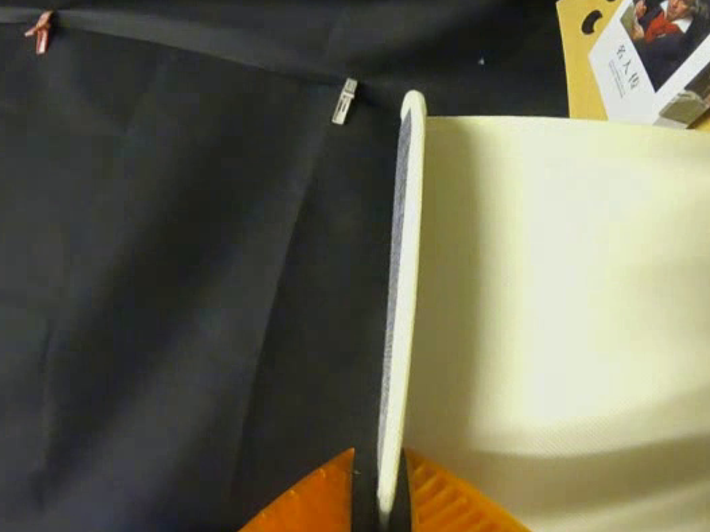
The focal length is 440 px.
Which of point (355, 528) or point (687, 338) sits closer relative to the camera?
point (355, 528)

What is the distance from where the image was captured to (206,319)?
2.507 feet

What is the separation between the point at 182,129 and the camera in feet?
2.554

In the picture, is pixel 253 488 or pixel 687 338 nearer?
pixel 687 338

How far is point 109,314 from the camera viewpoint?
2.358 feet

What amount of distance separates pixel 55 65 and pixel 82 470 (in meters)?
0.966

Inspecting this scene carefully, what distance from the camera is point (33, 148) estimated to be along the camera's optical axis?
69.2 cm

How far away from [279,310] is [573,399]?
68.4 cm

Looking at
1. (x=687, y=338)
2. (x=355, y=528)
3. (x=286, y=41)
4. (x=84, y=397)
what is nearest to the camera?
(x=355, y=528)

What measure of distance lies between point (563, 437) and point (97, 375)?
802 mm

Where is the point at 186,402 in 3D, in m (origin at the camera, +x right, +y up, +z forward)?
(-0.313, -0.284, 0.738)

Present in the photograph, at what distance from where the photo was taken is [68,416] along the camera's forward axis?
0.672 m

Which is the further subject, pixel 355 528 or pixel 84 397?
pixel 84 397

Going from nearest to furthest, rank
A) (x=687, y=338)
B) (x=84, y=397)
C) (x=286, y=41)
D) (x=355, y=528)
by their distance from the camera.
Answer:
(x=355, y=528), (x=687, y=338), (x=84, y=397), (x=286, y=41)

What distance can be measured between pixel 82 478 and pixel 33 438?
0.137 metres

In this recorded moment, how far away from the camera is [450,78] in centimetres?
81.7

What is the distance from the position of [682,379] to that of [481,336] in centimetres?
9.9

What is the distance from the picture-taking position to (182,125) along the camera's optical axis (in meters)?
0.778

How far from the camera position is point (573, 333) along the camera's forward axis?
0.159 m

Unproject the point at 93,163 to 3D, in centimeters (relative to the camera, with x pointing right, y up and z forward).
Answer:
(-50.8, 22.7, 72.9)

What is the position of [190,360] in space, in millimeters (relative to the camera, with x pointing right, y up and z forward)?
(-300, -194, 749)

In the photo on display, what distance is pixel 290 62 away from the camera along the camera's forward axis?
81.5 cm

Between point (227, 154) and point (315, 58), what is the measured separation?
0.289m
